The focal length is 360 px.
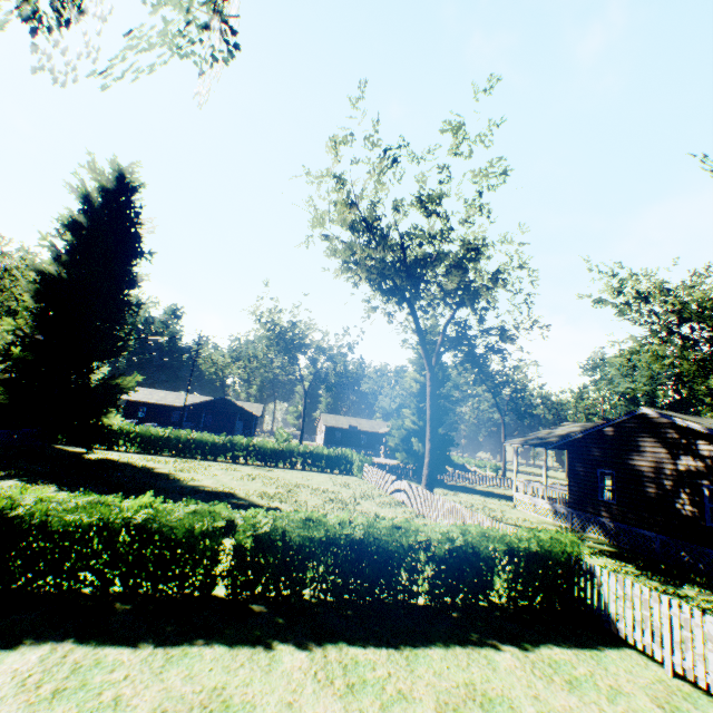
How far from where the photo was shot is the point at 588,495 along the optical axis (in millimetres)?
19828

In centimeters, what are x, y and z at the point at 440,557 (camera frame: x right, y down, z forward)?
(196, 468, 830)

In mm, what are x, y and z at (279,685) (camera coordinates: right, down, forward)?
(-1162, 4942, 5352)

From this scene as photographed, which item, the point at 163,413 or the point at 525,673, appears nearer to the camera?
the point at 525,673

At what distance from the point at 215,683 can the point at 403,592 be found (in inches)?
163

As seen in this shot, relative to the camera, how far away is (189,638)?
243 inches

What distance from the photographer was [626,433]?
60.1 feet

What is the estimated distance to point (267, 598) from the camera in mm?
7480

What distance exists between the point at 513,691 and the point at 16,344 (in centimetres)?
2757

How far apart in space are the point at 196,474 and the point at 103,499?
1626cm

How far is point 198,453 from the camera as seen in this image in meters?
30.6

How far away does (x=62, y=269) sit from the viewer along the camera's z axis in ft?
74.8

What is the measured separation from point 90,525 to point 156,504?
1.13m

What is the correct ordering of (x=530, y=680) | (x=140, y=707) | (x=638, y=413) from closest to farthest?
(x=140, y=707), (x=530, y=680), (x=638, y=413)

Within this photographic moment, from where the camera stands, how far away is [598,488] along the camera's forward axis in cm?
1930

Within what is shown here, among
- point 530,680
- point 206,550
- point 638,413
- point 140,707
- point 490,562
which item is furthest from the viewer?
point 638,413

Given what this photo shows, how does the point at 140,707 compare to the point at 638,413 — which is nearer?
the point at 140,707

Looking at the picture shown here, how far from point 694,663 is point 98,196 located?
115ft

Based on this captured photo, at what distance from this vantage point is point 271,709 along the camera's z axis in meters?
4.90

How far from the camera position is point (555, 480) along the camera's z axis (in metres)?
62.1

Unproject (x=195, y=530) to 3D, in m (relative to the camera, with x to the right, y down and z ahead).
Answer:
(-3.25, 3.52, 7.21)

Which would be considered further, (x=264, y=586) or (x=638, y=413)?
(x=638, y=413)

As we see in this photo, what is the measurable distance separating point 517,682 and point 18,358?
26490mm
